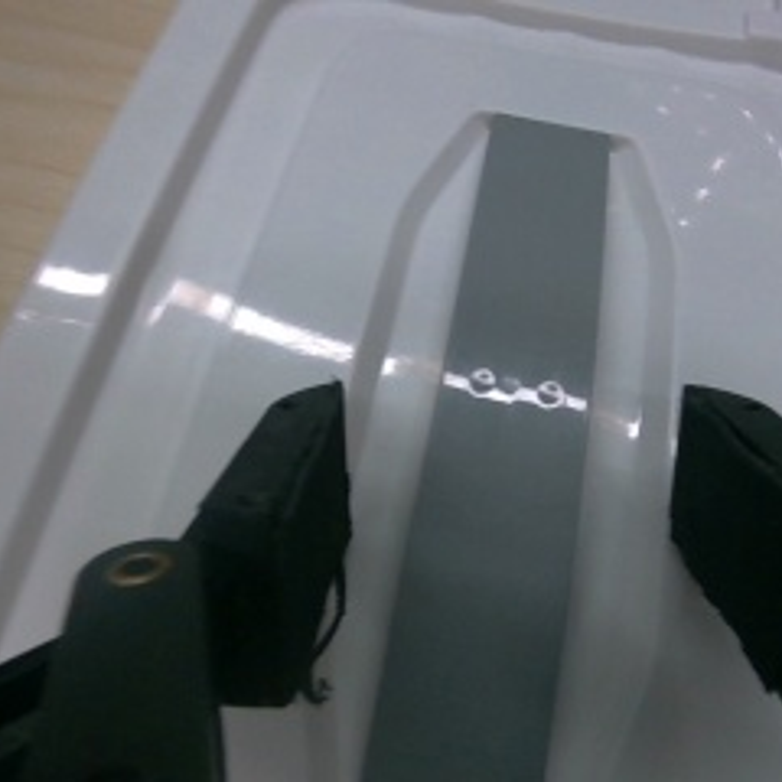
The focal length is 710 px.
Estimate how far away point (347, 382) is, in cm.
12.6
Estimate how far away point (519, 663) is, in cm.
9.3
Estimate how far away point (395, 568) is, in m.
0.097
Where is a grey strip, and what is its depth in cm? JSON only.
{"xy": [470, 679], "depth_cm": 9.2}
